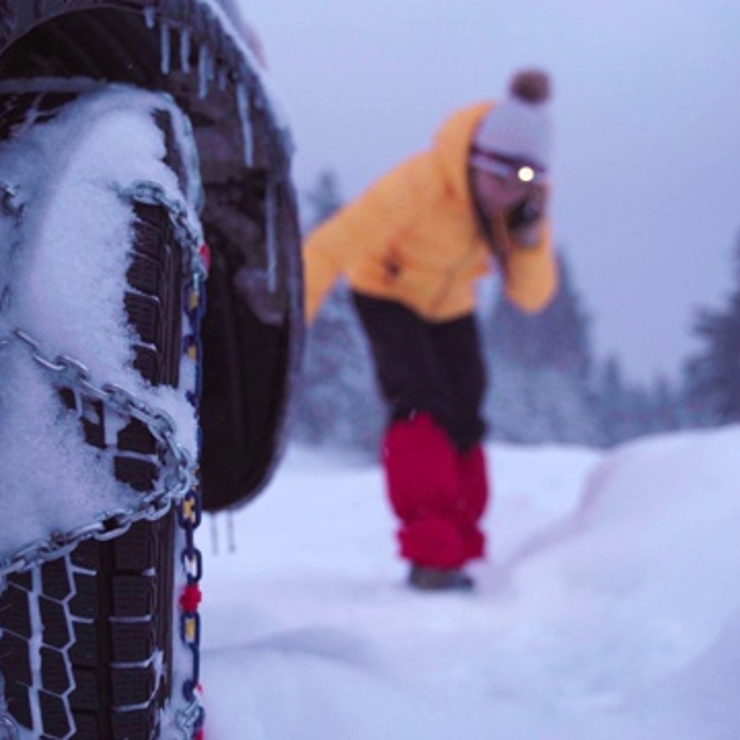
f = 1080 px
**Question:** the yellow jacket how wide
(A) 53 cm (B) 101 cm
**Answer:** A

